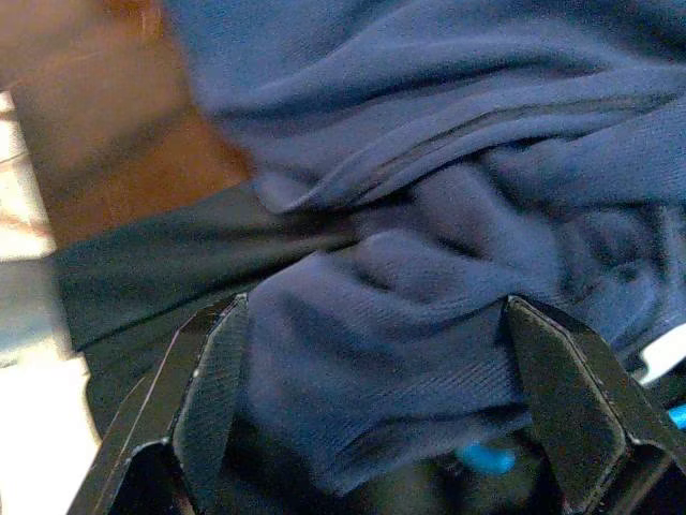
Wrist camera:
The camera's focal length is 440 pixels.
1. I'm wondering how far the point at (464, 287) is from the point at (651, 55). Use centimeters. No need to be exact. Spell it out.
Eight centimetres
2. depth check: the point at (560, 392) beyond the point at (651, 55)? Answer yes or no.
No
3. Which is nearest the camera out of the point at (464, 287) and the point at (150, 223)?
The point at (464, 287)
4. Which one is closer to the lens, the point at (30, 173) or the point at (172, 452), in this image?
The point at (172, 452)
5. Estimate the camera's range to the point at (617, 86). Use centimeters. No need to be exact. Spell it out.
Eleven centimetres
